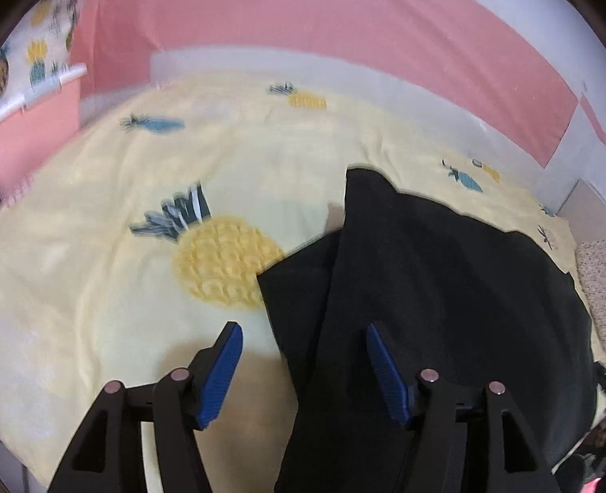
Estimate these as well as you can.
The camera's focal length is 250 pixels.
What's farther from the viewpoint: the spot at [430, 319] or the spot at [251, 57]?
the spot at [251, 57]
How far into the scene is the spot at [108, 363], counting from the camera?
around 10.9 cm
how far past the spot at [387, 149] is the spot at [346, 72], depth-wise
around 10.2 cm
